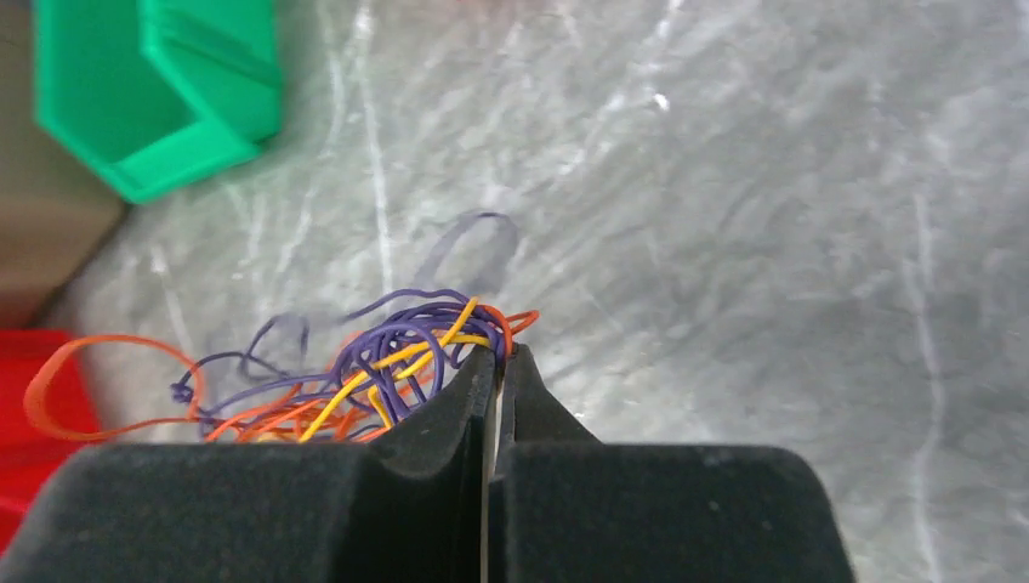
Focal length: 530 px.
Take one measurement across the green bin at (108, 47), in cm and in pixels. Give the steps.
Physical span ≈ 13.7 cm
Opposite edges: (37, 101), (280, 101)
Apparent span = 280 − 37 = 243 px
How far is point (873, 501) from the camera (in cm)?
18.0
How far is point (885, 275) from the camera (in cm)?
18.2
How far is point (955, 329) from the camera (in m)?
0.172
